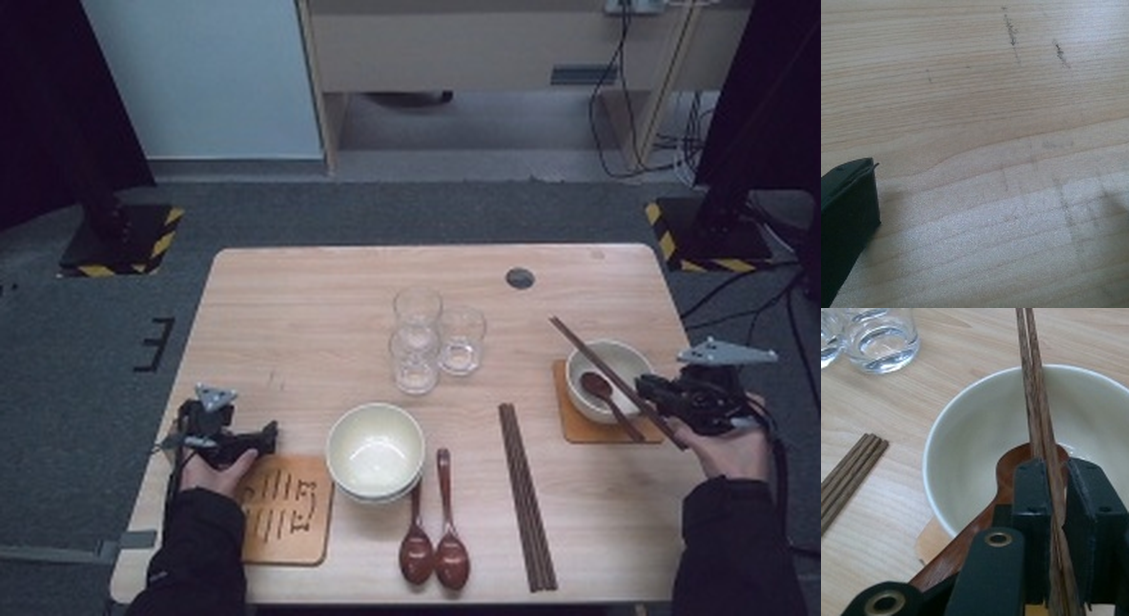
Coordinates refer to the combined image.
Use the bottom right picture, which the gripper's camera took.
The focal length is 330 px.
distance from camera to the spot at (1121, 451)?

18.2 centimetres.

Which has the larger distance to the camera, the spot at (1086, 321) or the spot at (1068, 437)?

The spot at (1086, 321).

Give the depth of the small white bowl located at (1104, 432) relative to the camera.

19.0 centimetres.

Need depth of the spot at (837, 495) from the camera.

24.3 centimetres.

